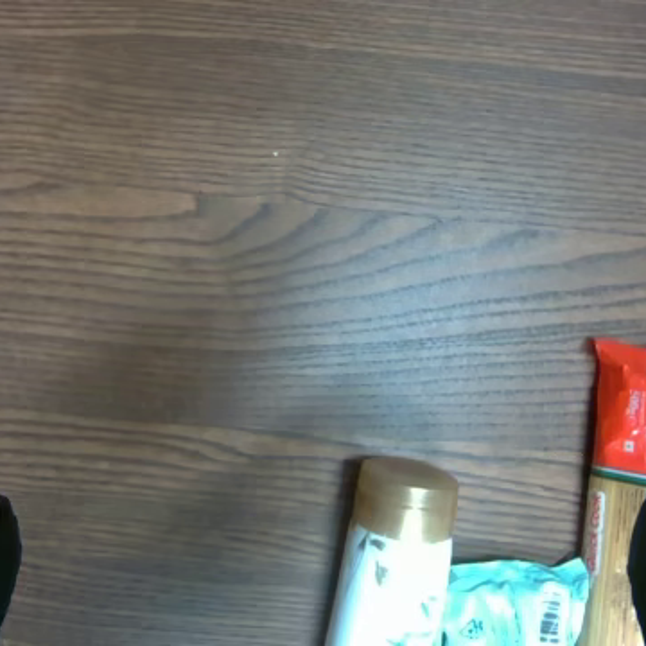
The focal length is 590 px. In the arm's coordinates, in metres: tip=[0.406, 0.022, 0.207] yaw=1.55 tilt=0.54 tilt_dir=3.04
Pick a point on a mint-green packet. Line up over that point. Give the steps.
Mint-green packet: at (515, 600)
Spot straight below the gripper: (295, 422)
Offset right in the picture ≈ 0.108 m
Offset up in the picture ≈ -0.085 m
Picture right, in the arm's axes = (cos(yaw), sin(yaw)) = (cos(1.55), sin(1.55)) = (0.021, 1.000)
Picture up, in the arm's axes = (-sin(yaw), cos(yaw)) = (-1.000, 0.021)
Move = offset right × picture right + offset up × picture up = 0.108 × (0.021, 1.000) + (-0.085) × (-1.000, 0.021) = (0.087, 0.106) m
Goal = tip + move = (0.406, 0.022) + (0.087, 0.106) = (0.493, 0.128) m
Distance to move = √(0.087² + 0.106²) = 0.137 m
Already lined up (within 0.02 m)? 0.137 ≥ 0.02, so no
